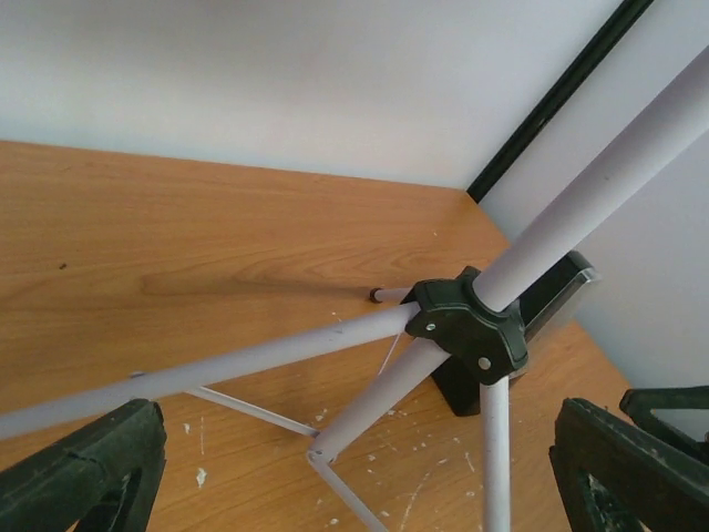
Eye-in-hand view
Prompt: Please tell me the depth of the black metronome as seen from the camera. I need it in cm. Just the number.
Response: black metronome not visible

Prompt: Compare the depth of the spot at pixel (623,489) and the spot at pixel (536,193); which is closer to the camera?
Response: spot at pixel (623,489)

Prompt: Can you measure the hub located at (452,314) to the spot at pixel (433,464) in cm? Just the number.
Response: 28.3

